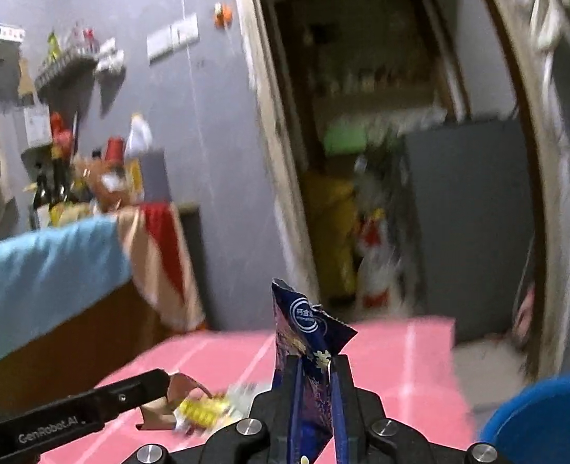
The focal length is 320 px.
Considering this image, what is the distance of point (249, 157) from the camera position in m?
0.788

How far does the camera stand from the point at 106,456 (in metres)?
0.243

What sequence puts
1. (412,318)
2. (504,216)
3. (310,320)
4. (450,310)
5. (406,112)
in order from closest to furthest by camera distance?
(310,320) < (504,216) < (450,310) < (412,318) < (406,112)

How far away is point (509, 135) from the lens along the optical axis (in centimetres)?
93.3

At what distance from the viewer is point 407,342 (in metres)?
0.352

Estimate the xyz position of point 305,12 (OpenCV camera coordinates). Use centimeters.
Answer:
(10.5, -154.2, 187.0)

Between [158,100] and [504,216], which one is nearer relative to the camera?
[158,100]

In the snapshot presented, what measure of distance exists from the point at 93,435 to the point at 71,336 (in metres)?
0.167

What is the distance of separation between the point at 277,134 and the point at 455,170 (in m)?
0.636

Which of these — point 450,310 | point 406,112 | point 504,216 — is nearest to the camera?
point 504,216

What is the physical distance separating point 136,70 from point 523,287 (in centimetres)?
150.5

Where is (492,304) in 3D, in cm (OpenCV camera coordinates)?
(79.0, 25.3, 102.3)

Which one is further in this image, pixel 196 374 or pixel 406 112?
pixel 406 112

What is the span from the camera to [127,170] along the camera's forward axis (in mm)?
713

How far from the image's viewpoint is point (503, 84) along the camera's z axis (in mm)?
1029

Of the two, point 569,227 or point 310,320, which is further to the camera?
point 569,227

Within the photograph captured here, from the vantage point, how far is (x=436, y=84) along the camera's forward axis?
1.711m

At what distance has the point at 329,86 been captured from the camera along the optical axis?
1.912 m

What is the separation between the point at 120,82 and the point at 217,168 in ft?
1.548

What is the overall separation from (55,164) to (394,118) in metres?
1.813

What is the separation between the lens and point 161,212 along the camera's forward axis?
0.663 metres

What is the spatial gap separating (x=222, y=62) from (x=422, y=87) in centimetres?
149.6

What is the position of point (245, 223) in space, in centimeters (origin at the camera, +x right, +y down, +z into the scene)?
(-10.1, -2.4, 81.9)
